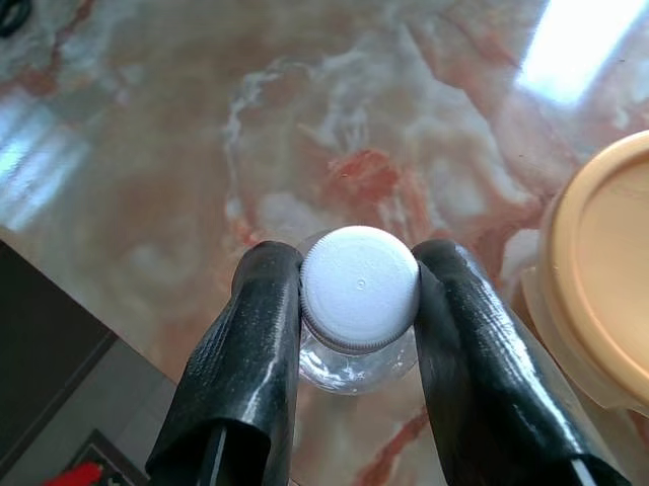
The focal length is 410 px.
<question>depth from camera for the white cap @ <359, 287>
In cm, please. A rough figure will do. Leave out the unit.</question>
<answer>9</answer>
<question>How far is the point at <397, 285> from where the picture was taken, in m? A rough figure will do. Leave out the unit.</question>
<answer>0.09</answer>
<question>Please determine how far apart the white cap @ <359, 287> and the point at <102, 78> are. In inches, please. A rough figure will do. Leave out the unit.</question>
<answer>11</answer>
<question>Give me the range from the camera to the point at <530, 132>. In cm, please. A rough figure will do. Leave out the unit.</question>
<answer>24</answer>
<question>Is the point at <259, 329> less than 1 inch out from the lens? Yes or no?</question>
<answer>No</answer>
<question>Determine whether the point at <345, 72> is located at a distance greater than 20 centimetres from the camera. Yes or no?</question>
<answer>Yes</answer>
